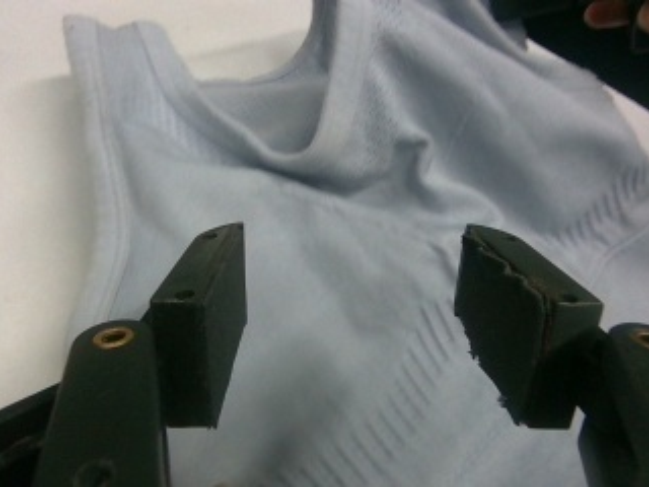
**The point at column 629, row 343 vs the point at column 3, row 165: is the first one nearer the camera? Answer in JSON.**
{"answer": true}

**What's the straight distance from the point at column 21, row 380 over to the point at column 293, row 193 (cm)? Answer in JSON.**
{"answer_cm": 12.5}

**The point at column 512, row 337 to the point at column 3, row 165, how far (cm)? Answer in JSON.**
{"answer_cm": 22.1}

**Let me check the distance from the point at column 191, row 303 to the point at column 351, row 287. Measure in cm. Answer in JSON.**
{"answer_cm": 12.2}

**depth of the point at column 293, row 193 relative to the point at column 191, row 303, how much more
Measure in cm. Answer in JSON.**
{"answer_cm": 12.8}

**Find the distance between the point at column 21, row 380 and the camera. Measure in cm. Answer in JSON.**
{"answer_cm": 14.5}

